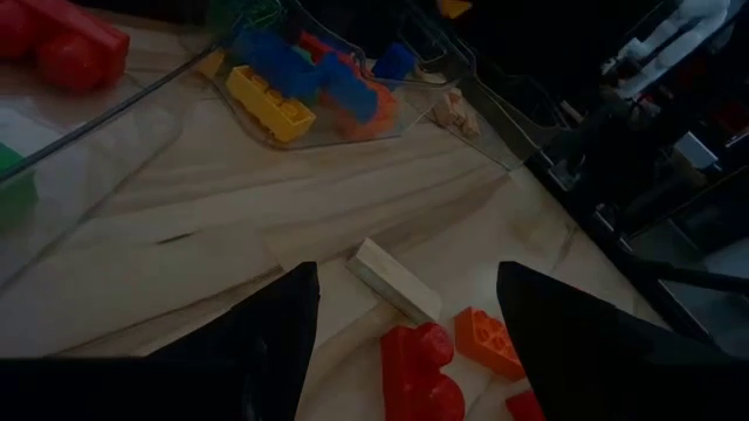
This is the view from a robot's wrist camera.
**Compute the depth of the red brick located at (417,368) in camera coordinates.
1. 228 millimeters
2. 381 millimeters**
1.

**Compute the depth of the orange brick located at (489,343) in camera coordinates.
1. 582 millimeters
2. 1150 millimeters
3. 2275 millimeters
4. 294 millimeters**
4.

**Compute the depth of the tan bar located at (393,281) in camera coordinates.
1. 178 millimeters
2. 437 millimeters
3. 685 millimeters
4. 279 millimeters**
4.

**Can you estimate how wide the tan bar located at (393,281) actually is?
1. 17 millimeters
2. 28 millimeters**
2.

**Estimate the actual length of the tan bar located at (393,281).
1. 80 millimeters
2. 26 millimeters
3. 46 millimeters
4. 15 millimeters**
1.

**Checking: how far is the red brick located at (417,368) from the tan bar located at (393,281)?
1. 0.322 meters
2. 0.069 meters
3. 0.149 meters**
2.

